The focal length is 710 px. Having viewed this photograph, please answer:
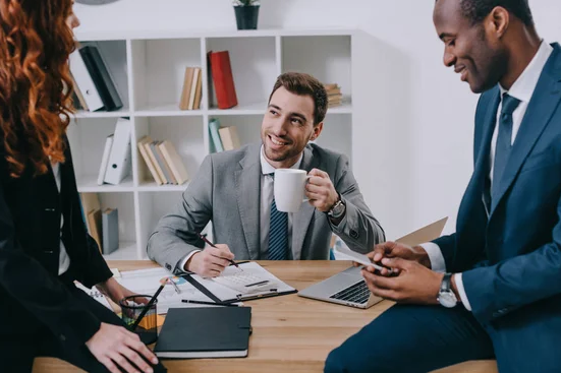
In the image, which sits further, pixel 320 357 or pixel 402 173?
pixel 402 173

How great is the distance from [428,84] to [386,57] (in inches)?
10.6

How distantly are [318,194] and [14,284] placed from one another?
0.87 meters

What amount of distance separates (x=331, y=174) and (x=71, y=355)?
1.19m

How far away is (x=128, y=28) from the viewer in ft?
12.7

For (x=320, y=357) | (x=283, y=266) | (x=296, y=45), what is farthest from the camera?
(x=296, y=45)

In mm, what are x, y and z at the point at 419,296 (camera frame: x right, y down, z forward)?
(300, 237, 1532)

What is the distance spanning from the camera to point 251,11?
11.7ft

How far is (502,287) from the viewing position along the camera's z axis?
140cm

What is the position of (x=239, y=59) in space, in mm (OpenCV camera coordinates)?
(-221, -692, 3877)

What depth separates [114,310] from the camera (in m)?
1.70

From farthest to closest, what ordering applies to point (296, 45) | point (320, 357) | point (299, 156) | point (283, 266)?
point (296, 45), point (299, 156), point (283, 266), point (320, 357)

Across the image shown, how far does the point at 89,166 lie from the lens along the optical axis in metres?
4.05

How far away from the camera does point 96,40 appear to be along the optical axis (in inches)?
144

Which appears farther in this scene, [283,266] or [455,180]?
[455,180]

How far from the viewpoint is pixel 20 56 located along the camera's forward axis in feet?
4.58

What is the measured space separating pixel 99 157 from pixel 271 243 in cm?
204

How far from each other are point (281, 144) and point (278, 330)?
0.87m

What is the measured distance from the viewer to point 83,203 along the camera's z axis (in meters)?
3.85

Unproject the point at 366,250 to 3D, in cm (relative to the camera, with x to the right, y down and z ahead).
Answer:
(27, 20, 221)

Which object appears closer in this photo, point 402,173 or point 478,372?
point 478,372

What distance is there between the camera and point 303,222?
7.42 ft

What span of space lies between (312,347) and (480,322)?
0.35 m
